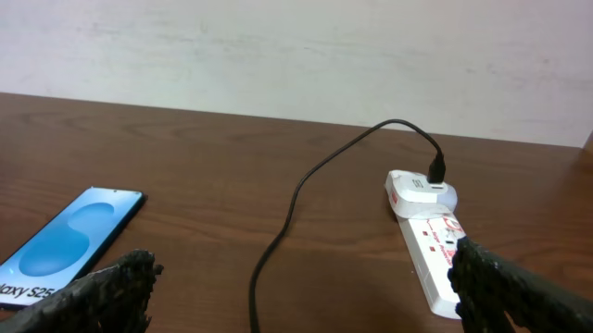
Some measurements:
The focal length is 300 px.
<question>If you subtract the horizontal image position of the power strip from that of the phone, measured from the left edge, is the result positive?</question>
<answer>No.</answer>
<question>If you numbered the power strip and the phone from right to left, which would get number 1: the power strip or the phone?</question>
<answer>The power strip.</answer>
